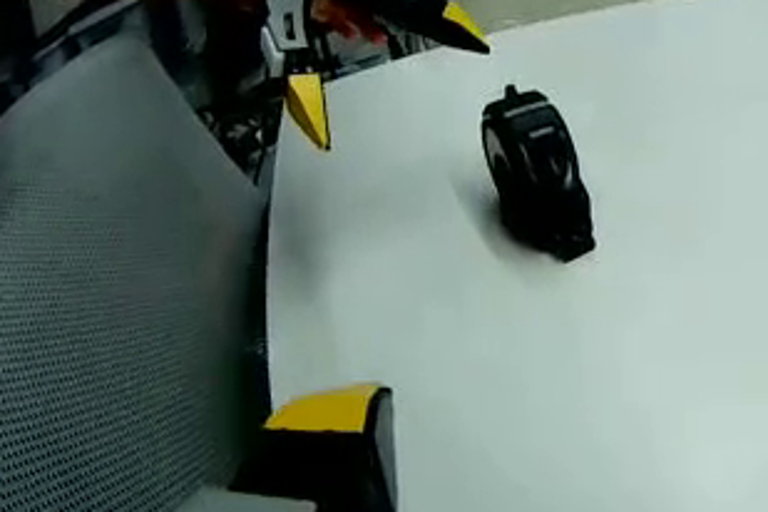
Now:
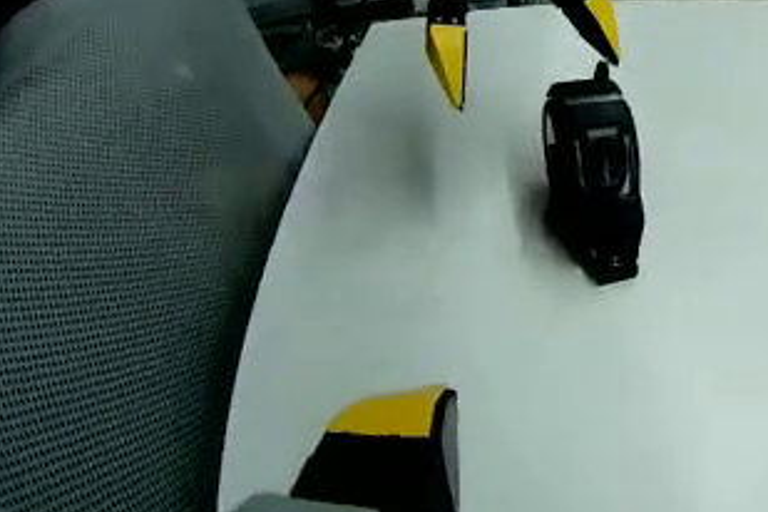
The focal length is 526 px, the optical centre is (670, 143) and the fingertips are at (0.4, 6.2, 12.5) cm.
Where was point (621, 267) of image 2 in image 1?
[583, 241]
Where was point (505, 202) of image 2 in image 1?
[463, 218]
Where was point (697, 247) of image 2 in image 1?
[637, 217]
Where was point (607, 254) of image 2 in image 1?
[568, 235]
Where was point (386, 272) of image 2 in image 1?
[372, 304]
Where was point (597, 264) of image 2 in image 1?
[562, 244]
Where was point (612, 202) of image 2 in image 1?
[561, 190]
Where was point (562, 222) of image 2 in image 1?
[518, 222]
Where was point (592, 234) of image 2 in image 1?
[548, 224]
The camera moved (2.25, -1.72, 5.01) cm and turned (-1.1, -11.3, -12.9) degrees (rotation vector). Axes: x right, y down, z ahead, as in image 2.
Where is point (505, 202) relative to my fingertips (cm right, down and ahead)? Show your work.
Same point in image 1: (463, 218)
Lens distortion: too large to triangulate
Estimated depth ≈ 32.9 cm
Right of the camera ≈ -10.7 cm
Down from the camera ≈ 3.8 cm
From the fingertips = (right, down, depth) - fingertips = (-10.7, 3.8, 32.9) - (0.4, 6.2, 12.5) = (-11.1, -2.4, 20.4) cm
Between the fingers? no
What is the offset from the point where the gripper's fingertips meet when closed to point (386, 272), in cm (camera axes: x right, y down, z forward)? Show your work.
Same point in image 1: (372, 304)
Lens distortion: too large to triangulate
Estimated depth ≈ 26.4 cm
Right of the camera ≈ -16.3 cm
Down from the camera ≈ 7.4 cm
From the fingertips = (right, down, depth) - fingertips = (-16.3, 7.4, 26.4) - (0.4, 6.2, 12.5) = (-16.7, 1.2, 13.9) cm
Between the fingers? no
